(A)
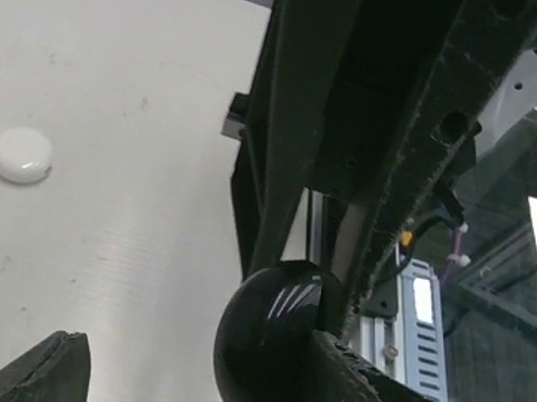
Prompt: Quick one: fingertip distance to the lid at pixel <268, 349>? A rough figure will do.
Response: 19 millimetres

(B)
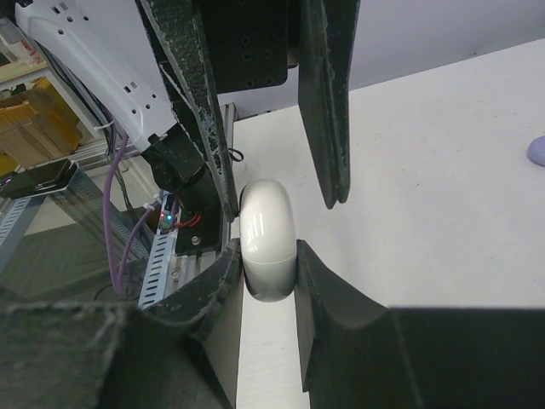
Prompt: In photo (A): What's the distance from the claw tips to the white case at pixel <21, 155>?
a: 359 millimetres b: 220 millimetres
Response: a

